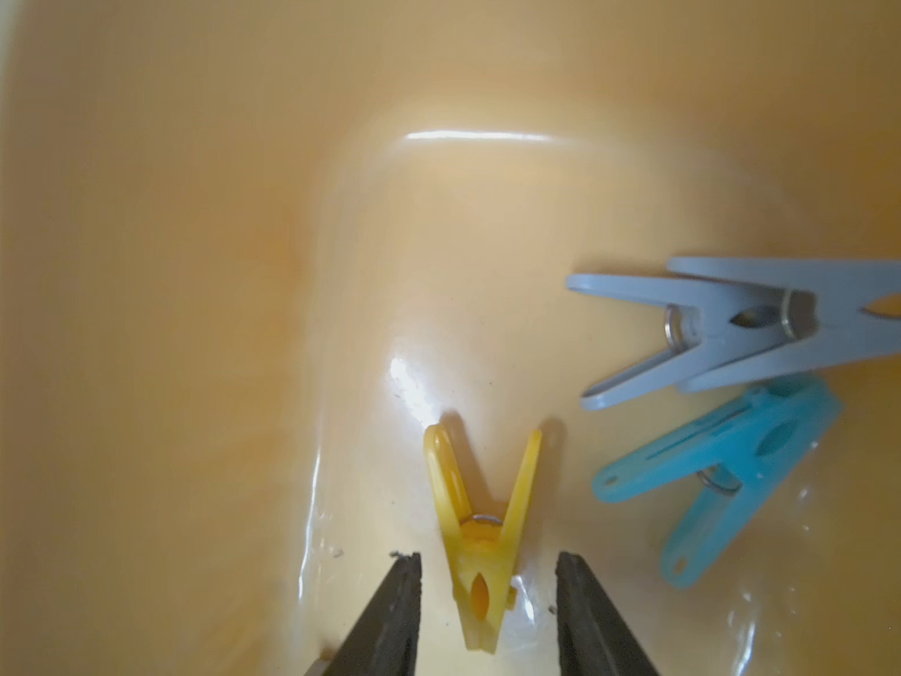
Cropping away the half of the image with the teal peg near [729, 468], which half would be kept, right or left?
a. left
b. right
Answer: a
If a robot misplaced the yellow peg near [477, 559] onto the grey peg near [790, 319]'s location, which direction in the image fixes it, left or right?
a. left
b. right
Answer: a
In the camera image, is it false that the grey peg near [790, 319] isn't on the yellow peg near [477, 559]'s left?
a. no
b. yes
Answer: a
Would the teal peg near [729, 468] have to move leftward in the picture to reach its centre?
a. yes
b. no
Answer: a
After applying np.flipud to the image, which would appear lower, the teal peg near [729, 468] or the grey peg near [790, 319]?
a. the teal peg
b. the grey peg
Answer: b
